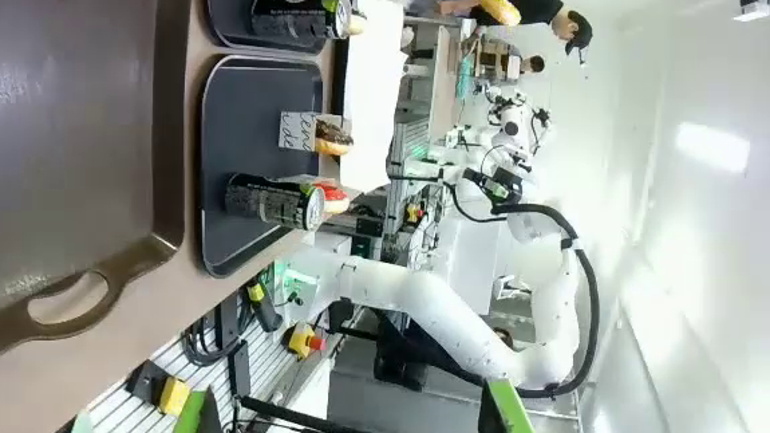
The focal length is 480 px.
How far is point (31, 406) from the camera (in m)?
0.32
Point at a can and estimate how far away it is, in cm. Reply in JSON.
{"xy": [287, 204], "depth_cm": 55.1}
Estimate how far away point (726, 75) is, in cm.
199.2
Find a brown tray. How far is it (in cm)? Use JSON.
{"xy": [52, 31], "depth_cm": 26.9}
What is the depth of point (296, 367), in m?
1.45
